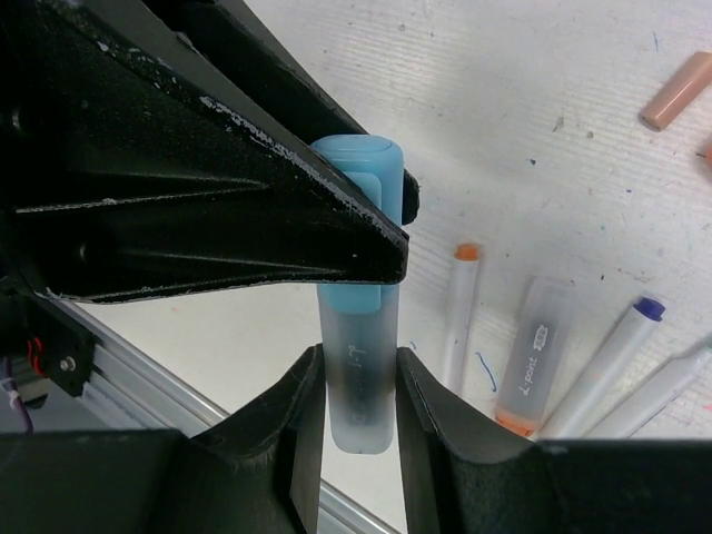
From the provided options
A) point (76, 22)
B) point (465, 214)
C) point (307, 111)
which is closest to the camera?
point (76, 22)

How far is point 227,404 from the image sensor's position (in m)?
0.34

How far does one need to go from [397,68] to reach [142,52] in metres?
0.19

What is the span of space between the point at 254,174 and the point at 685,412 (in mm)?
229

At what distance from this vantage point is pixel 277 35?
0.27 meters

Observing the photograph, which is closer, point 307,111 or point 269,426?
point 269,426

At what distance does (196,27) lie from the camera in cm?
9.9

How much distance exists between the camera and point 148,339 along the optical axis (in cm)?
36.8

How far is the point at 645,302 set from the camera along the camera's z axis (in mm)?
202

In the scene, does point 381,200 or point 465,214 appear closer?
point 381,200

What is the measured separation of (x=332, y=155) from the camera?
10.1cm

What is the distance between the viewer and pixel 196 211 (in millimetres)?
95

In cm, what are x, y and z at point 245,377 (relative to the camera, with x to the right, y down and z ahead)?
(-8.9, 7.7, 32.6)

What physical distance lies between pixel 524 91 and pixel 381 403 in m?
0.17

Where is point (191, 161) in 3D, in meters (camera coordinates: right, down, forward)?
(-0.035, -0.023, 0.088)

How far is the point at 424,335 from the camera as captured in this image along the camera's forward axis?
25.8 cm

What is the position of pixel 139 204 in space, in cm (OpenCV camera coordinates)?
(-4.8, -1.5, 9.2)

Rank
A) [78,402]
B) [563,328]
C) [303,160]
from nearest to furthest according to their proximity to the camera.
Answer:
1. [303,160]
2. [563,328]
3. [78,402]

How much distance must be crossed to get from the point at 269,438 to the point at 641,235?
0.20m

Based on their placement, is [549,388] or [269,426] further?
[549,388]

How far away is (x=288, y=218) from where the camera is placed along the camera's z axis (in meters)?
0.10

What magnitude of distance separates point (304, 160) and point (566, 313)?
172 millimetres

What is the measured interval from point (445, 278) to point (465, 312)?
0.86 inches
